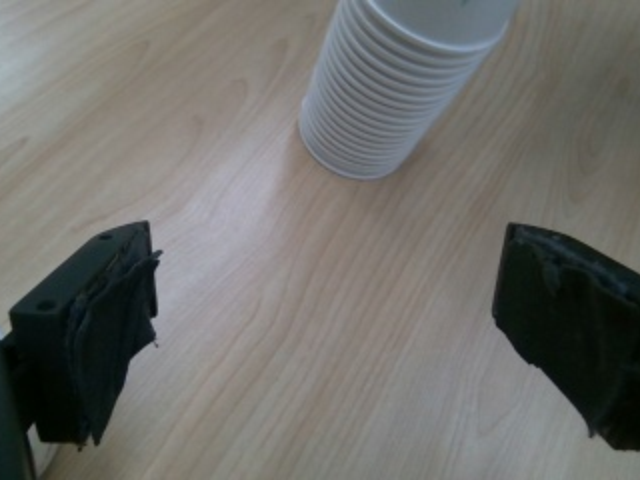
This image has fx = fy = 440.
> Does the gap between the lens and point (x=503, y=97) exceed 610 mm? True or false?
False
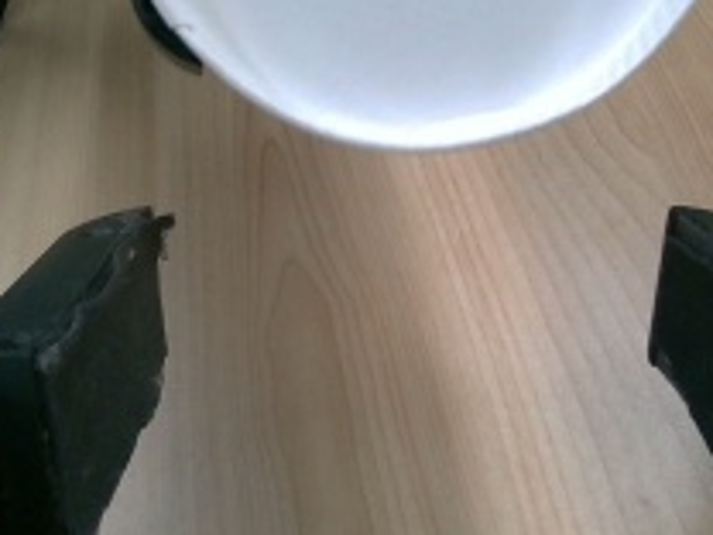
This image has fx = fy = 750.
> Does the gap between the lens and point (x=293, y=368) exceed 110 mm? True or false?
True
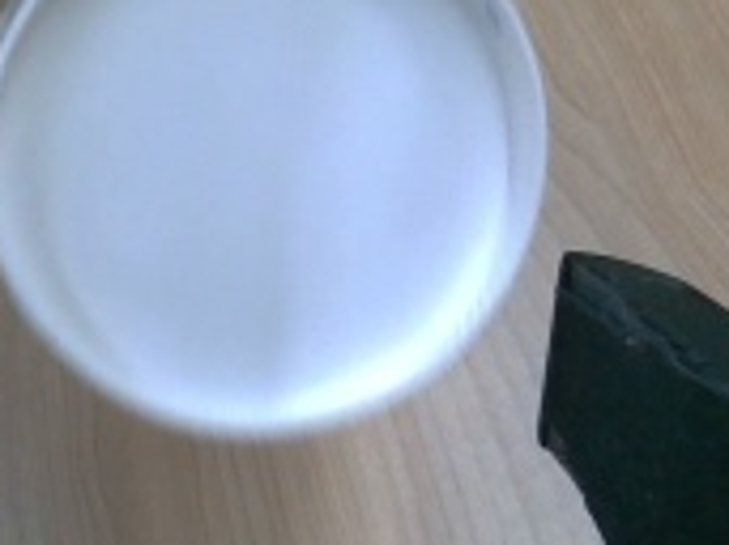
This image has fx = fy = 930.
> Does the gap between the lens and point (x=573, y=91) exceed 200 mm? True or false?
True
